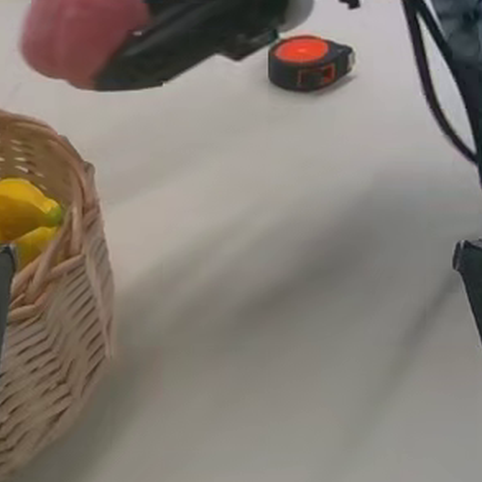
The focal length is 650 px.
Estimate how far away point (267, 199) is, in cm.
43.4
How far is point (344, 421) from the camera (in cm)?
30.1
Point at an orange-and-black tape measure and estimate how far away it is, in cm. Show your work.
Location: (306, 63)
Edges: (268, 64), (354, 64)
Size in the image = 354 - 268 = 86 px
Real size ≈ 7.4 cm
Distance = focal length · real size / size in the image = 650 · 7.4 / 86 = 55.9 cm
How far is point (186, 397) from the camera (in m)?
0.318
